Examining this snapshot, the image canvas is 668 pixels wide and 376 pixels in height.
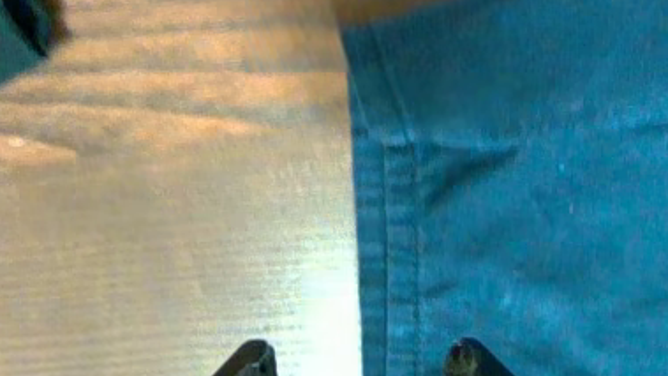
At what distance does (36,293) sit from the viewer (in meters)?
0.235

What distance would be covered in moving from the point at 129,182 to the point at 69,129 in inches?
1.23

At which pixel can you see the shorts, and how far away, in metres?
(640, 165), 0.191 metres

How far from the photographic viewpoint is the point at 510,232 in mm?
201

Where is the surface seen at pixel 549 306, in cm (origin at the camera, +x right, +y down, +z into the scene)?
(7.6, 4.2, 20.0)

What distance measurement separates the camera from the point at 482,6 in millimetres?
183

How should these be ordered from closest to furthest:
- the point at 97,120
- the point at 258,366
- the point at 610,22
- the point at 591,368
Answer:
the point at 258,366, the point at 610,22, the point at 591,368, the point at 97,120

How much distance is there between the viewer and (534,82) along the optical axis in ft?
0.590

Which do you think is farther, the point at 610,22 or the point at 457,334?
the point at 457,334

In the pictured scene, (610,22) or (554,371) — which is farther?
(554,371)

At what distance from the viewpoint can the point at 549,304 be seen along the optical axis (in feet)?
0.656

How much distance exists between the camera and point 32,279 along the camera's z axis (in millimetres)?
235

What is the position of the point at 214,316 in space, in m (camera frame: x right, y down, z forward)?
(-0.046, 0.050, 0.226)

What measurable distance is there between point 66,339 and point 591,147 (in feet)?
0.701

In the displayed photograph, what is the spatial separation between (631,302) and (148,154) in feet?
0.604

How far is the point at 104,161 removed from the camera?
225 millimetres

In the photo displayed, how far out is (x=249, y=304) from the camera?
224 millimetres

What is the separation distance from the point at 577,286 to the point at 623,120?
2.34 inches
